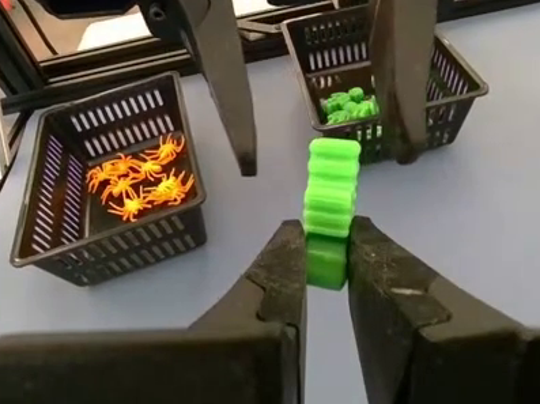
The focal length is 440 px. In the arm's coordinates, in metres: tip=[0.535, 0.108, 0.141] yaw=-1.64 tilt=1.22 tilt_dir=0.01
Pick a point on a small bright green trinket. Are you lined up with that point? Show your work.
Small bright green trinket: at (331, 188)
Spot straight below the gripper: (325, 246)
Gap right in the image ≈ 0.003 m
Gap up in the image ≈ 0.002 m
Image right, in the arm's axes = (cos(yaw), sin(yaw)) = (cos(-1.64), sin(-1.64)) = (-0.069, -0.998)
Image up, in the arm's axes = (-sin(yaw), cos(yaw)) = (0.998, -0.069)
Move = gap right × image right + gap up × image up = 0.003 × (-0.069, -0.998) + 0.002 × (0.998, -0.069) = (0.002, -0.003) m
Target = tip + move = (0.535, 0.108) + (0.002, -0.003) = (0.537, 0.105) m
Length of the move = √(0.002² + (-0.003)²) = 0.004 m
Lined up (within 0.02 m)? 0.004 < 0.02, so yes
